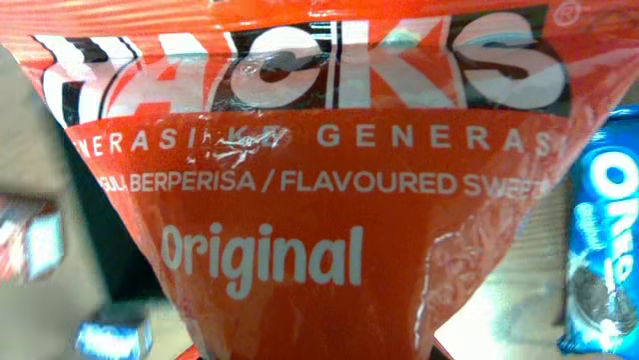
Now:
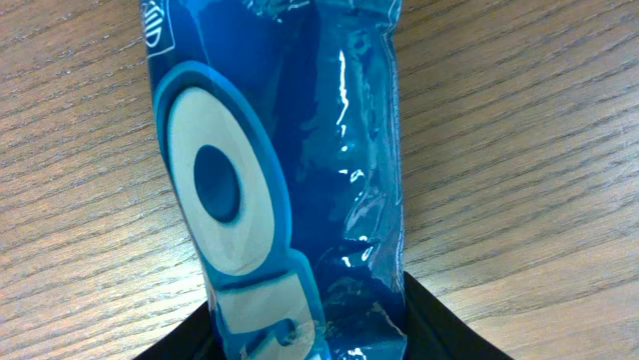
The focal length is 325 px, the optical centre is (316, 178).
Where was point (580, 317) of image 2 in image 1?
out of view
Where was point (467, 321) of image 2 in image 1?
out of view
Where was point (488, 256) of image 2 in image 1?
out of view
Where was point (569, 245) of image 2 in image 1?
out of view
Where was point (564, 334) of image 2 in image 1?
out of view
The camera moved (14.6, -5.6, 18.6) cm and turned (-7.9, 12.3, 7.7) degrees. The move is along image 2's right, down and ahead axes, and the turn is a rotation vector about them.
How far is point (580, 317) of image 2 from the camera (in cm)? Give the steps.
Match in image 1: out of view, so can't triangulate
Estimated depth ≈ 10.8 cm
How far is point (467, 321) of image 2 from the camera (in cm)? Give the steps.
Match in image 1: out of view, so can't triangulate
Estimated depth ≈ 10.7 cm
